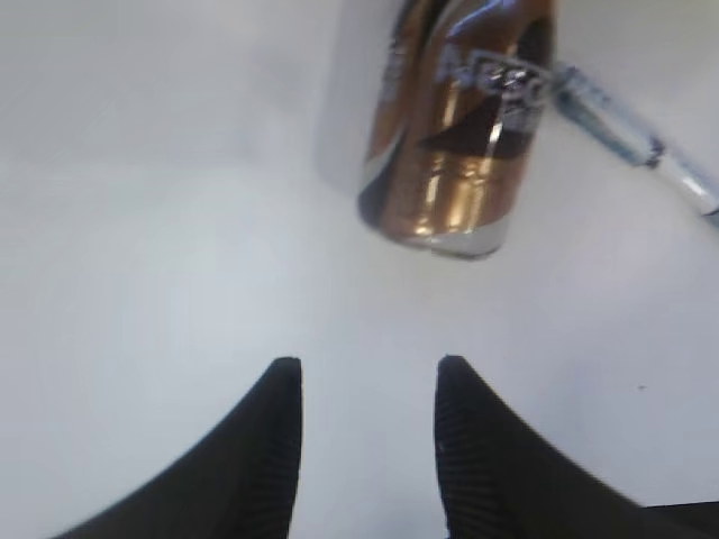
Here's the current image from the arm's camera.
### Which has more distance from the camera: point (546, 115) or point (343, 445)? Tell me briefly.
Point (343, 445) is the farther one.

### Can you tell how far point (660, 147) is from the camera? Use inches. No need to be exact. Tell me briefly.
It's about 9 in away.

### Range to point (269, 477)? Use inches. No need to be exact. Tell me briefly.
Point (269, 477) sits about 3 in away.

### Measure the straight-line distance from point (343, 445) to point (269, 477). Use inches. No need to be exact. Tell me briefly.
roughly 8 in

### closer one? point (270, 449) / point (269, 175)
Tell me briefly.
Point (270, 449) is in front.

